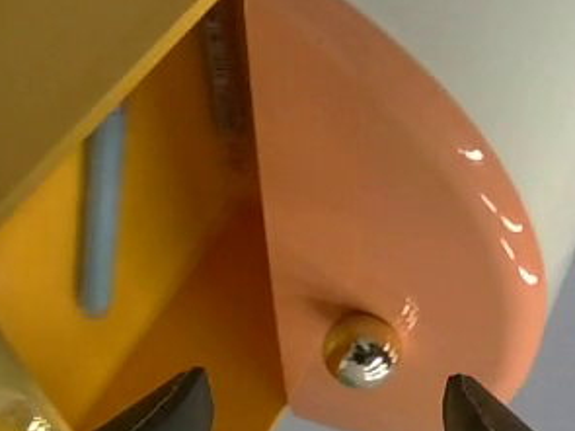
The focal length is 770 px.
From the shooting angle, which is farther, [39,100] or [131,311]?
[131,311]

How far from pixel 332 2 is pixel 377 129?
0.03 meters

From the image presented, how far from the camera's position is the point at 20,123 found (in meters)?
0.13

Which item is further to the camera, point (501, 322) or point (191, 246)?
point (191, 246)

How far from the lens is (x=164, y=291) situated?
346 millimetres

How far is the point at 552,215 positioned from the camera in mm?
188

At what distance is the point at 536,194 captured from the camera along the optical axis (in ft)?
0.59

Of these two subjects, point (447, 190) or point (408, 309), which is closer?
point (447, 190)

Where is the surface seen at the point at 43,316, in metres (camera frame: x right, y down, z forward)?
(-0.087, 0.037, 0.279)

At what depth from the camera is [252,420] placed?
1.036ft

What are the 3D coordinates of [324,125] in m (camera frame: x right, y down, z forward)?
(0.009, -0.020, 0.178)

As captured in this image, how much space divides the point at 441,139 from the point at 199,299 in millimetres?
200

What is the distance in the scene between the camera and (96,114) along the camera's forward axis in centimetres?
13.4

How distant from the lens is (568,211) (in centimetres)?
19.7

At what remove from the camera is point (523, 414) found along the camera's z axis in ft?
2.06

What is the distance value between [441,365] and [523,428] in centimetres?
11.7

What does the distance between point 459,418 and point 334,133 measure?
8.0 centimetres
